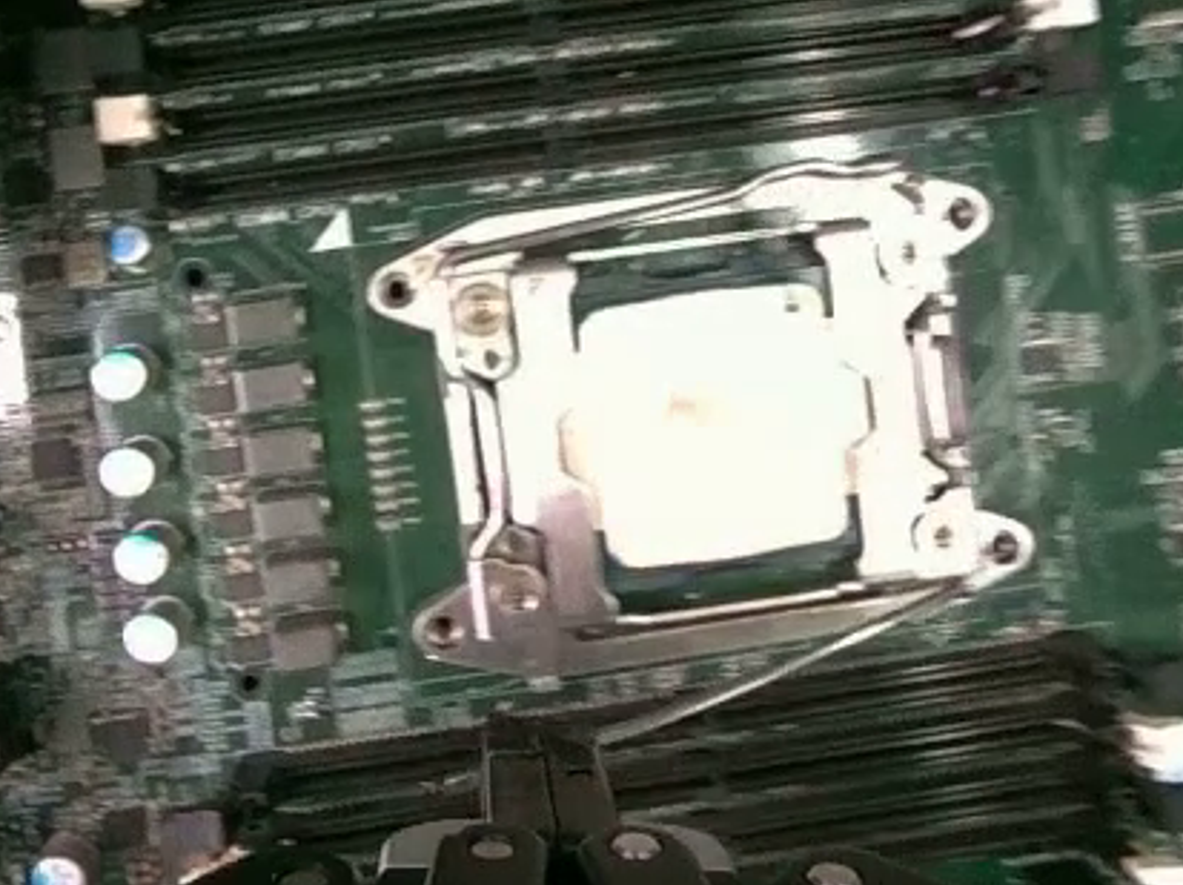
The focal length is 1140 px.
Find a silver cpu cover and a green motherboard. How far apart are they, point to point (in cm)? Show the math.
Silver cpu cover: pixel (726, 425), depth ≈ 17.8 cm
Green motherboard: pixel (30, 216), depth ≈ 18.2 cm
Offset in the image plane ≈ 11.6 cm
Depth offset = 18.2 − 17.8 = 0.4 cm
Straight-line distance = √(offset in the image plane² + depth offset²) = √(11.6² + 0.4²) = 11.6 cm
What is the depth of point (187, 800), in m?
0.182
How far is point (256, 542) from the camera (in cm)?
18.0
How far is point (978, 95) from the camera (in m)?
0.184
